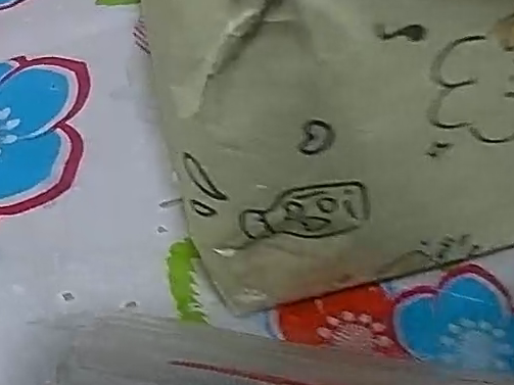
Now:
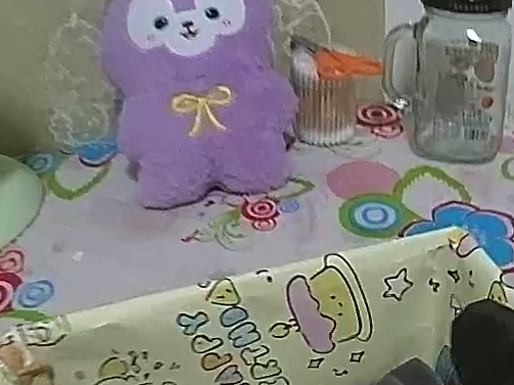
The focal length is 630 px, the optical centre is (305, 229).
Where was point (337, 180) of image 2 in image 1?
out of view
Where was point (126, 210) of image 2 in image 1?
out of view
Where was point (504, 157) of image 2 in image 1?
out of view
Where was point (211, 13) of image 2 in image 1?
out of view
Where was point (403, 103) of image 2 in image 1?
out of view
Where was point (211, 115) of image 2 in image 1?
out of view
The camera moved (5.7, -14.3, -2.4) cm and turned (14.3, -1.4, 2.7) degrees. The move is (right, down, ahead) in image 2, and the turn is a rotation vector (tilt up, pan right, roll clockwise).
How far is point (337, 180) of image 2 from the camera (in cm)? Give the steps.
In image 1: out of view, so can't triangulate
Depth ≈ 49.3 cm
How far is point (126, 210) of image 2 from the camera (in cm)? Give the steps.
In image 1: out of view, so can't triangulate
Depth ≈ 47.2 cm
